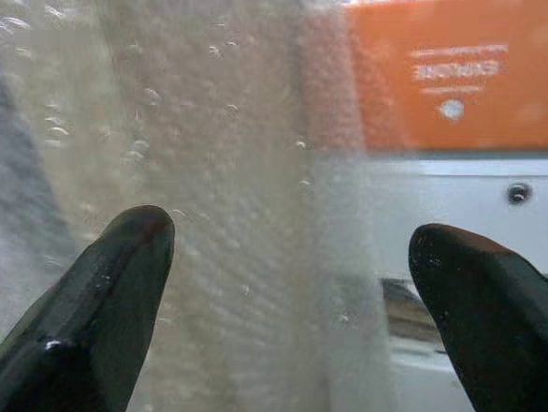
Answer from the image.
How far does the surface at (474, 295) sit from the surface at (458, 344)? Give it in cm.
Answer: approximately 1.3 centimeters
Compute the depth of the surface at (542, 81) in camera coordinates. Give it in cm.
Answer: approximately 32.3 centimeters
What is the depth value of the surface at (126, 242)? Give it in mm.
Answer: approximately 74 millimeters
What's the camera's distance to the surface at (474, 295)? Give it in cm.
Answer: approximately 7.3 centimeters
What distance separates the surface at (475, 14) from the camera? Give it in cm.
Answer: approximately 30.7 centimeters
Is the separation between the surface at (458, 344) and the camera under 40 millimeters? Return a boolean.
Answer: false
